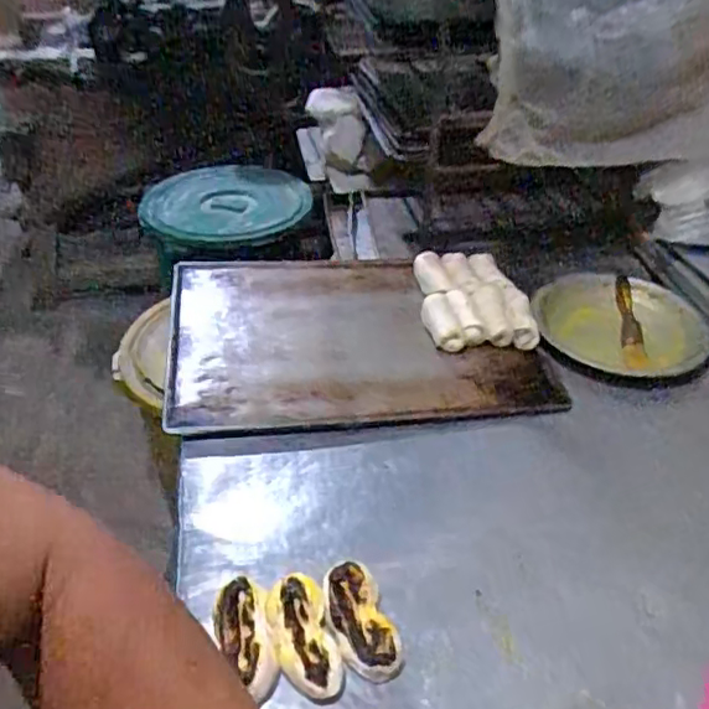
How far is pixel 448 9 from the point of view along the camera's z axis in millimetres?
932

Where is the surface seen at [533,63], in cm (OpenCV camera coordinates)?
(20.5, -33.3, 82.1)

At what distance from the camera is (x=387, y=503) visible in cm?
71.9

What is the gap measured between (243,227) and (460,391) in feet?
4.146

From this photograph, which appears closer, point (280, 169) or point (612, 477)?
point (612, 477)

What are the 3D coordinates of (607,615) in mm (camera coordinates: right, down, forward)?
(222, 229, 628)

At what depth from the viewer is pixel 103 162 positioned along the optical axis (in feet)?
6.781

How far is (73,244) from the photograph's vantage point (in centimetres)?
244.0

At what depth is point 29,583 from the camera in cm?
31.6

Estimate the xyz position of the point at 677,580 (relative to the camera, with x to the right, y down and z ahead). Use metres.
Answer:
(0.299, 0.209, 0.663)

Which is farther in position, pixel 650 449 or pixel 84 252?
pixel 84 252

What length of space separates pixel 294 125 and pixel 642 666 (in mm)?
1410

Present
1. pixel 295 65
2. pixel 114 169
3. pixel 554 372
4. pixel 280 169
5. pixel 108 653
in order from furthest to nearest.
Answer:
pixel 114 169
pixel 280 169
pixel 295 65
pixel 554 372
pixel 108 653

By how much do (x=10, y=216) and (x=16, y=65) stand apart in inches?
20.20

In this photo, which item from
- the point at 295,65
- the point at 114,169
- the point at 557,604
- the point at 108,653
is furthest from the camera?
the point at 114,169

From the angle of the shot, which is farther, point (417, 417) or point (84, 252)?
point (84, 252)

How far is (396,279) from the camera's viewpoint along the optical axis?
39.74 inches

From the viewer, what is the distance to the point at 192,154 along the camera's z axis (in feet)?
5.891

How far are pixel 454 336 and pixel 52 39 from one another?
1.713 metres

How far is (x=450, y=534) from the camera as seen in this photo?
2.295 ft

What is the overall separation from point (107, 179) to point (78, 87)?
26.4cm

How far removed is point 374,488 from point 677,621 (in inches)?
11.70

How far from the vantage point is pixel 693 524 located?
0.711 metres
